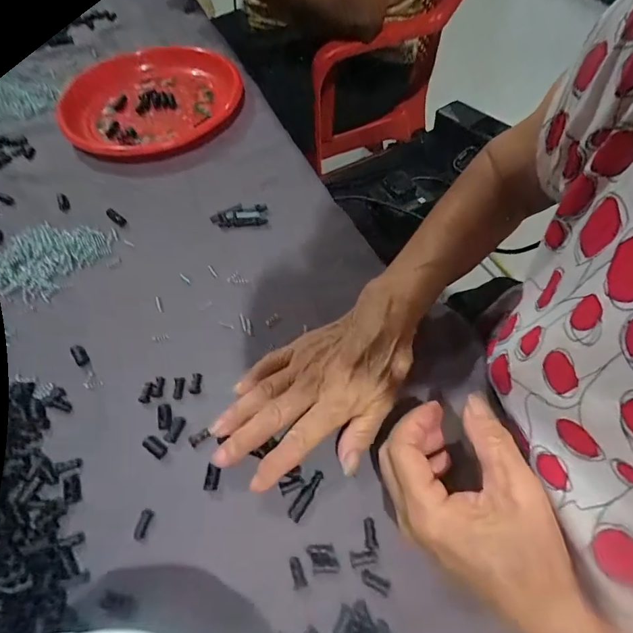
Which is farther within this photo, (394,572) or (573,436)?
(394,572)

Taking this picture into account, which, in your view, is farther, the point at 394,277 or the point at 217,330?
the point at 217,330

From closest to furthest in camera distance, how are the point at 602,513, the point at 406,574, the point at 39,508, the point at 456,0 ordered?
1. the point at 602,513
2. the point at 406,574
3. the point at 39,508
4. the point at 456,0

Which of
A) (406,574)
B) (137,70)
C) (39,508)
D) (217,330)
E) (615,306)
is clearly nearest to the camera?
(615,306)

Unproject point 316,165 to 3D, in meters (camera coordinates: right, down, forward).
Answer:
(0.000, -0.297, 0.812)

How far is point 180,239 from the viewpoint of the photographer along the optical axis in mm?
408

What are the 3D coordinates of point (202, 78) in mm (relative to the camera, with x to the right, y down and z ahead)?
(-156, -325, 564)

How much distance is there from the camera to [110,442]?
310 millimetres

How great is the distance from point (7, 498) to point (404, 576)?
0.888ft

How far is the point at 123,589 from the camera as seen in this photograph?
0.26m

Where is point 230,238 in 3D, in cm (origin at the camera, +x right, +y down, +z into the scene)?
(-8.6, -7.7, 40.9)

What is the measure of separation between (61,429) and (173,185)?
0.889ft

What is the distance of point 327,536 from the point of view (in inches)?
10.52

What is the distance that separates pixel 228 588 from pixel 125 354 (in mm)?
197

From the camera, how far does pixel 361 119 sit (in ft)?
2.49

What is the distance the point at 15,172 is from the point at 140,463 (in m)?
0.38

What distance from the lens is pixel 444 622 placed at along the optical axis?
23.7cm

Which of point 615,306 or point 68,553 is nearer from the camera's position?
point 615,306

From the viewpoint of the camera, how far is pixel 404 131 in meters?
0.83

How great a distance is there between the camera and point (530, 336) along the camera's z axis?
0.25 meters

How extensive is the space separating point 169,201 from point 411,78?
0.58 metres

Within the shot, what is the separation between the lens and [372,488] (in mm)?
282

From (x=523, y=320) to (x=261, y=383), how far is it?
18.4 cm
